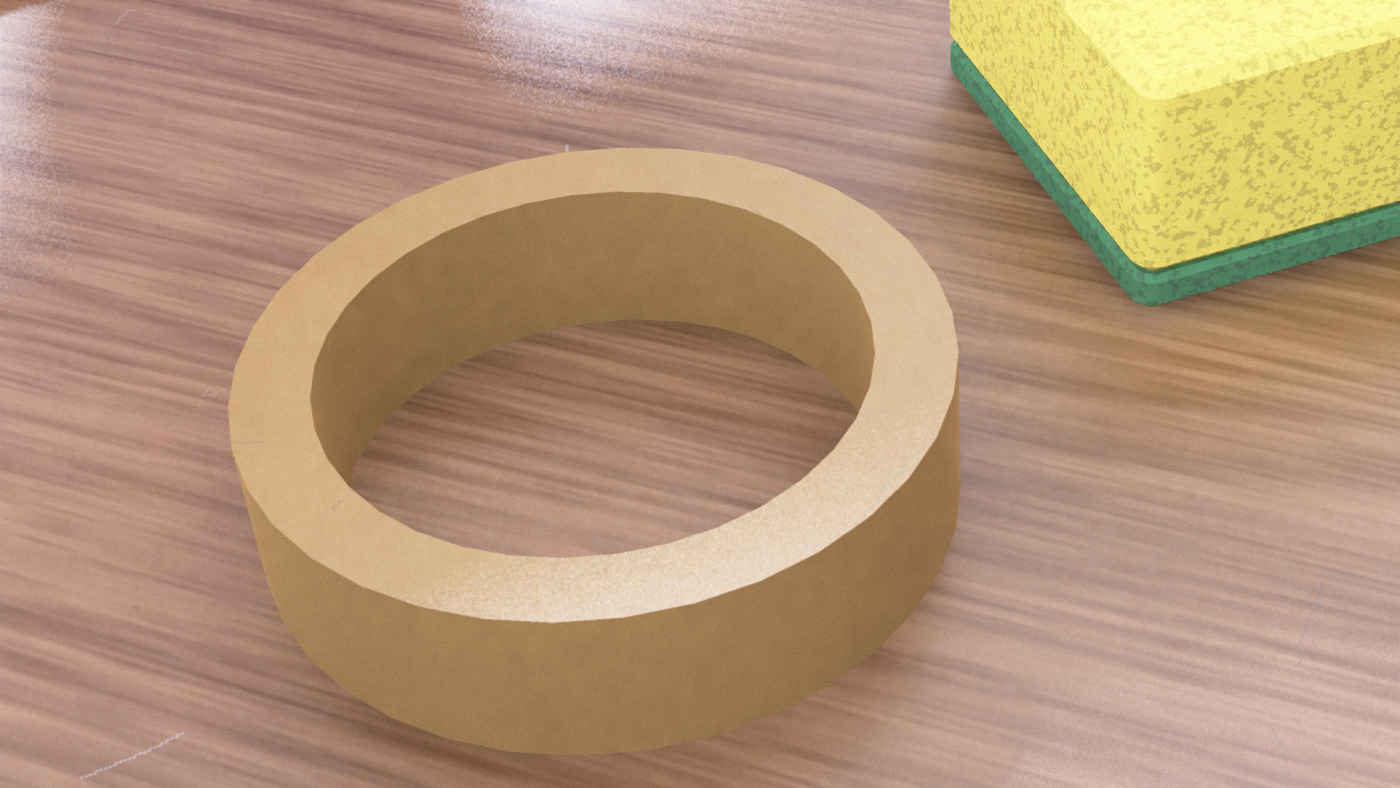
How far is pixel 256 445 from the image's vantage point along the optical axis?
335 millimetres

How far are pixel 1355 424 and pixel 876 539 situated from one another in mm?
80

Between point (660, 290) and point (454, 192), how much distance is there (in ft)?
0.112

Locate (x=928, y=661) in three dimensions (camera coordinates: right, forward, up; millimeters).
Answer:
(29, 329, -34)

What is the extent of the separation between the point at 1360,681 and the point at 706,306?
114mm

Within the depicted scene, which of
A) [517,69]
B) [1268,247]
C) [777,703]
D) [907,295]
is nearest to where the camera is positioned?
[777,703]

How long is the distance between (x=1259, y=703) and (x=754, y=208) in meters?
0.101

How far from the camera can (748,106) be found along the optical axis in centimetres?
42.8

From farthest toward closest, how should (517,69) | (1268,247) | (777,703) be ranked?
(517,69) → (1268,247) → (777,703)

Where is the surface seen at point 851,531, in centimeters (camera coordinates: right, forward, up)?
(1.9, 31.4, -1.7)

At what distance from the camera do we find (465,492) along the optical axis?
36.0 centimetres

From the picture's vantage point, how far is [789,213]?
364 millimetres

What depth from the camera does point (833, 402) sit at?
36.9cm

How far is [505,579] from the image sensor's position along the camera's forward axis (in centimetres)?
31.2

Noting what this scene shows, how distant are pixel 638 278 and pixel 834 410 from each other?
0.037m

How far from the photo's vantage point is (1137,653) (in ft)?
1.072

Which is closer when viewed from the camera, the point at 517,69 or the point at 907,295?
the point at 907,295

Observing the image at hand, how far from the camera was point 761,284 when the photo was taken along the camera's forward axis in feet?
1.223

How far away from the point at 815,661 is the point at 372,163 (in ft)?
0.467

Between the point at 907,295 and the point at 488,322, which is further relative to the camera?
the point at 488,322

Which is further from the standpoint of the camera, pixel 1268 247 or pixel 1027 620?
pixel 1268 247

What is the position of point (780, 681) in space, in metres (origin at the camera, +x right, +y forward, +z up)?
(0.010, 0.321, -0.036)

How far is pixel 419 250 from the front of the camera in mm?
365
